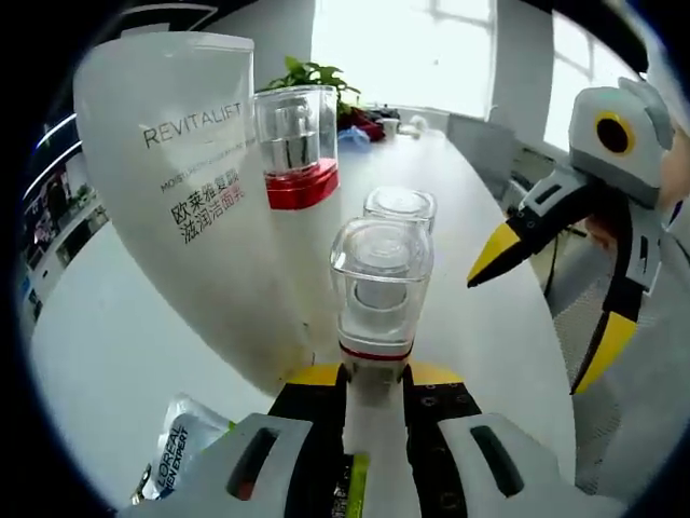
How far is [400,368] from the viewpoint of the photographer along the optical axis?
3.43 inches

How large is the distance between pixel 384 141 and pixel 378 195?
0.848 metres

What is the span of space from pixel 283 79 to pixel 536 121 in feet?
7.084

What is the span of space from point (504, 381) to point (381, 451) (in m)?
0.108

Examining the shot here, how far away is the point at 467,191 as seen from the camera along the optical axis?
0.426 m

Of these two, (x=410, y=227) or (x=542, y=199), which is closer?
(x=410, y=227)

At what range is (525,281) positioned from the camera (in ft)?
0.745

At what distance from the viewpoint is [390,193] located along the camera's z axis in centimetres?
8.8

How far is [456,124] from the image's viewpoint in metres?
1.108

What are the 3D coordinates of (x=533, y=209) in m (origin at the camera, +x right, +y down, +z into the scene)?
(0.113, -0.038, 0.122)

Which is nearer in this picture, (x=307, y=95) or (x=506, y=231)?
(x=307, y=95)

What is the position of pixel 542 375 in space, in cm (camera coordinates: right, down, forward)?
(15.3, 9.5, 13.8)

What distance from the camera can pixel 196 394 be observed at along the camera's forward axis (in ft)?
0.392

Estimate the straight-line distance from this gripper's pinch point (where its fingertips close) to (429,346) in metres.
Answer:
0.070

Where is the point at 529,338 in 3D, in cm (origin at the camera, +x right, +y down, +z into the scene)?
(15.4, 6.8, 16.8)

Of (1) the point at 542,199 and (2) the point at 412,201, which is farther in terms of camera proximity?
(1) the point at 542,199

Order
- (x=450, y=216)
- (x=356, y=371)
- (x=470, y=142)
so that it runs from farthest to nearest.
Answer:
(x=470, y=142), (x=450, y=216), (x=356, y=371)

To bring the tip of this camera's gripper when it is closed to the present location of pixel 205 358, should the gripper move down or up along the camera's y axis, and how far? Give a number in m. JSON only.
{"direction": "down", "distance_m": 0.027}

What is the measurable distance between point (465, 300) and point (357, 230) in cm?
17.4

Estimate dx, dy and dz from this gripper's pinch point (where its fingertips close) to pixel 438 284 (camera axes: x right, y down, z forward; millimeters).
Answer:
(74, -32, 98)

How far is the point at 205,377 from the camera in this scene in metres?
0.133

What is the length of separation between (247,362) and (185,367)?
0.139m

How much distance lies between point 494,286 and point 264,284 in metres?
0.230

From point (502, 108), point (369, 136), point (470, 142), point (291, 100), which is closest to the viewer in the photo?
point (291, 100)

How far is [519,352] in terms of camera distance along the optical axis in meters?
0.159

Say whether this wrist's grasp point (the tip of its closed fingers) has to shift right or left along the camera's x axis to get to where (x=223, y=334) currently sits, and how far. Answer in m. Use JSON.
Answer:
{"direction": "left", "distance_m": 0.039}

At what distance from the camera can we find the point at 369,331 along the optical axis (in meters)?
0.073
